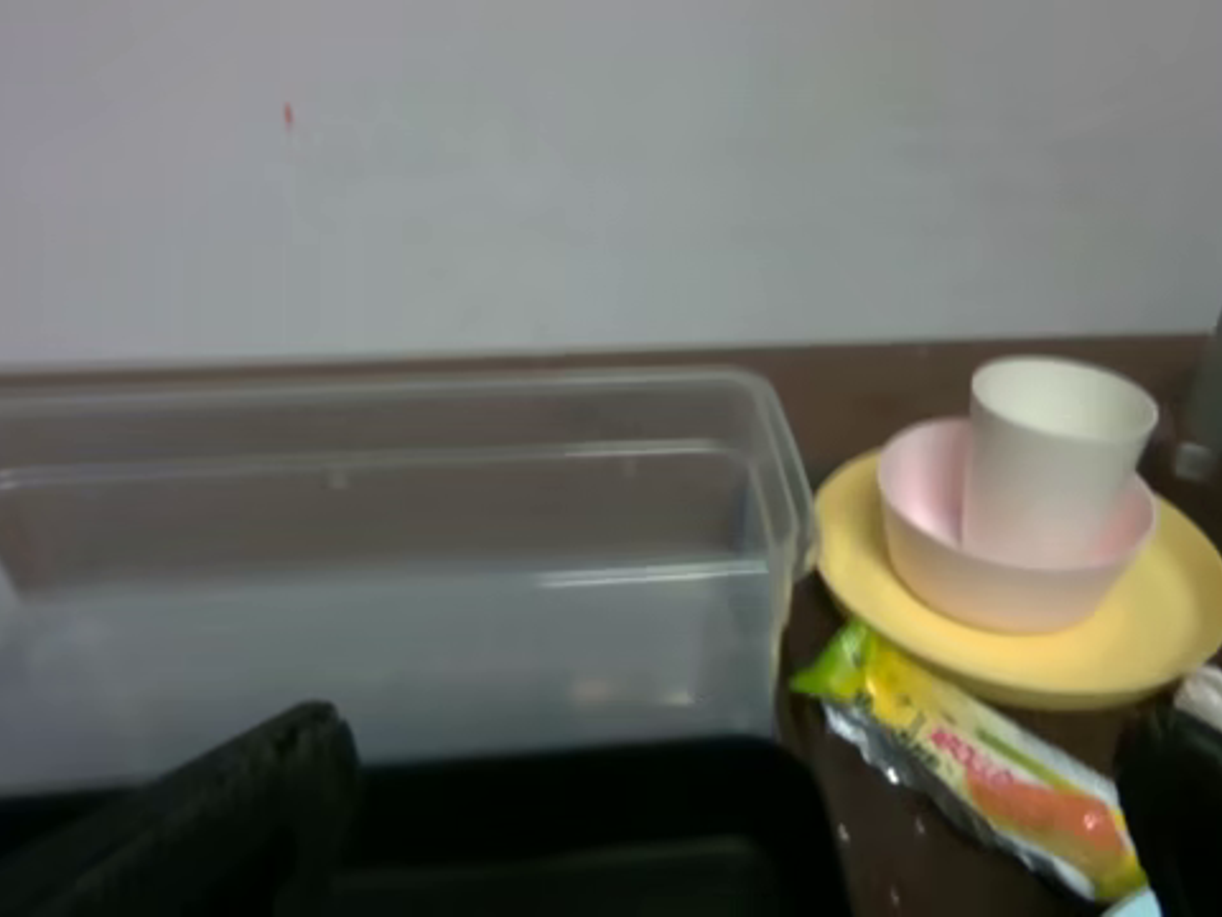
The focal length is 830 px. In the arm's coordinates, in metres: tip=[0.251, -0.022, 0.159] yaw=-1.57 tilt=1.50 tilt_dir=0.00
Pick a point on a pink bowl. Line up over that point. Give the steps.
Pink bowl: at (996, 594)
Going straight down, the gripper lands: below the image
Offset right in the image ≈ 0.110 m
Offset up in the image ≈ 0.197 m
Image right, in the arm's axes = (cos(yaw), sin(yaw)) = (cos(-1.57), sin(-1.57)) = (0.001, -1.000)
Image up, in the arm's axes = (-sin(yaw), cos(yaw)) = (1.000, 0.001)
Move = offset right × image right + offset up × image up = 0.110 × (0.001, -1.000) + 0.197 × (1.000, 0.001) = (0.197, -0.110) m
Target = tip + move = (0.251, -0.022) + (0.197, -0.110) = (0.448, -0.132) m
Length of the move = √(0.197² + (-0.110)²) = 0.226 m
Lined up already (within 0.02 m)? 0.226 ≥ 0.02, so no
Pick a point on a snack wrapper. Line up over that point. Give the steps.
Snack wrapper: at (1019, 793)
Going straight down, the gripper lands: below the image
Offset right in the image ≈ 0.103 m
Offset up in the image ≈ 0.122 m
Image right, in the arm's axes = (cos(yaw), sin(yaw)) = (cos(-1.57), sin(-1.57)) = (0.001, -1.000)
Image up, in the arm's axes = (-sin(yaw), cos(yaw)) = (1.000, 0.001)
Move = offset right × image right + offset up × image up = 0.103 × (0.001, -1.000) + 0.122 × (1.000, 0.001) = (0.122, -0.103) m
Target = tip + move = (0.251, -0.022) + (0.122, -0.103) = (0.373, -0.125) m
Length of the move = √(0.122² + (-0.103)²) = 0.160 m
Lined up already (within 0.02 m)? 0.160 ≥ 0.02, so no
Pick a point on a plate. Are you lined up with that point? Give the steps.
Plate: at (1088, 666)
Going straight down, the gripper lands: below the image
Offset right in the image ≈ 0.148 m
Offset up in the image ≈ 0.182 m
Image right, in the arm's axes = (cos(yaw), sin(yaw)) = (cos(-1.57), sin(-1.57)) = (0.001, -1.000)
Image up, in the arm's axes = (-sin(yaw), cos(yaw)) = (1.000, 0.001)
Move = offset right × image right + offset up × image up = 0.148 × (0.001, -1.000) + 0.182 × (1.000, 0.001) = (0.182, -0.148) m
Target = tip + move = (0.251, -0.022) + (0.182, -0.148) = (0.433, -0.170) m
Length of the move = √(0.182² + (-0.148)²) = 0.235 m
Lined up (within 0.02 m)? 0.235 ≥ 0.02, so no
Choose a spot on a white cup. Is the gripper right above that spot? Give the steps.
White cup: at (1075, 411)
Going straight down, the gripper lands: below the image
Offset right in the image ≈ 0.155 m
Offset up in the image ≈ 0.266 m
Image right, in the arm's axes = (cos(yaw), sin(yaw)) = (cos(-1.57), sin(-1.57)) = (0.001, -1.000)
Image up, in the arm's axes = (-sin(yaw), cos(yaw)) = (1.000, 0.001)
Move = offset right × image right + offset up × image up = 0.155 × (0.001, -1.000) + 0.266 × (1.000, 0.001) = (0.266, -0.155) m
Target = tip + move = (0.251, -0.022) + (0.266, -0.155) = (0.517, -0.177) m
Length of the move = √(0.266² + (-0.155)²) = 0.308 m
Lined up (within 0.02 m)? 0.308 ≥ 0.02, so no
